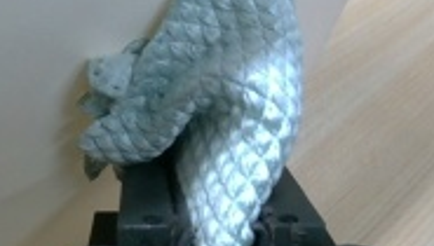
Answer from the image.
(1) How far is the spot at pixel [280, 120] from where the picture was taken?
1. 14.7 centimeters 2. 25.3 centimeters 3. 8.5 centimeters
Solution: 3
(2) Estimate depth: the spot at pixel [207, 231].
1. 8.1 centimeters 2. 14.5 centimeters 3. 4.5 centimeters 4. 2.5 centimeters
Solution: 1
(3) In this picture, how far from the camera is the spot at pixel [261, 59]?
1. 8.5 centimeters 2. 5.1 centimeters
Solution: 1
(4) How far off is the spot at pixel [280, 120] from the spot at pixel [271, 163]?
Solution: 0.7 centimeters
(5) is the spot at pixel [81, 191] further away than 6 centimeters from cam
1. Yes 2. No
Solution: 1
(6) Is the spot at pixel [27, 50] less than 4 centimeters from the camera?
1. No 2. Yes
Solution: 1
